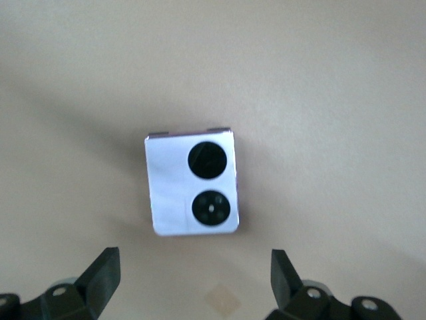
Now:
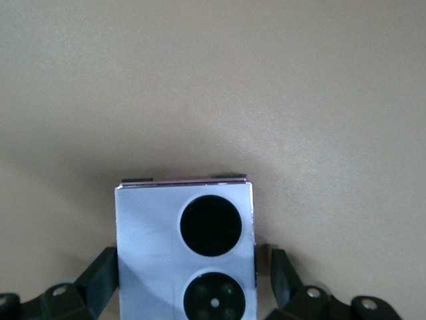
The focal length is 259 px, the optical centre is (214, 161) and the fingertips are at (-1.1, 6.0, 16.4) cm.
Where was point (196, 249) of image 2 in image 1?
[198, 176]
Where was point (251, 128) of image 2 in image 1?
[233, 96]
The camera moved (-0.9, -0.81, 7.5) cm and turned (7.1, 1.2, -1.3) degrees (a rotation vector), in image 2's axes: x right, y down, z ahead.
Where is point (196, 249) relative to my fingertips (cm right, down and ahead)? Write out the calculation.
Same point in image 1: (198, 176)
Lens distortion: small
Without the rotation = (198, 176) rotated by (-7.1, -1.2, 1.3) degrees = (192, 208)
Parallax in y = 208 − 249 = -41 px
Pixels from centre = 208 − 161 = 47 px
Depth = (focal length × move down − pixels from centre × move ahead) ÷ parallax = (259 × (-0.81) − 47 × 7.5) ÷ (-41) = (-209.79 − 352.5) ÷ (-41) = -562.29 ÷ (-41) = 13.7 cm
Right of the camera = (x − centre x) × depth ÷ focal length = (196 − 214) × 13.7 ÷ 259 = -1.0 cm
Down from the camera = (y − centre y) × depth ÷ focal length = (249 − 161) × 13.7 ÷ 259 = 4.7 cm
Offset = (right, down, depth) − fingertips = (-1.0, 4.7, 13.7) − (-1.1, 6.0, 16.4) = (0.1, -1.3, -2.7) cm
Would the fingertips close on that exact spot? maybe
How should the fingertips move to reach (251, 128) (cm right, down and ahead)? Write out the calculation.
Same point in image 1: (233, 96)
Lens distortion: small
Without the rotation = (233, 96) rotated by (-7.1, -1.2, 1.3) degrees = (228, 130)
Parallax in x = 228 − 251 = -23 px
Pixels from centre = 228 − 214 = 14 px
Depth = (focal length × move right − pixels from centre × move ahead) ÷ parallax = (259 × (-0.9) − 14 × 7.5) ÷ (-23) = (-233.1 − 105) ÷ (-23) = -338.1 ÷ (-23) = 14.7 cm
Right of the camera = (x − centre x) × depth ÷ focal length = (251 − 214) × 14.7 ÷ 259 = 2.1 cm
Down from the camera = (y − centre y) × depth ÷ focal length = (128 − 161) × 14.7 ÷ 259 = -1.9 cm
Offset = (right, down, depth) − fingertips = (2.1, -1.9, 14.7) − (-1.1, 6.0, 16.4) = (3.2, -7.9, -1.7) cm
Would the fingertips close on that exact spot? no
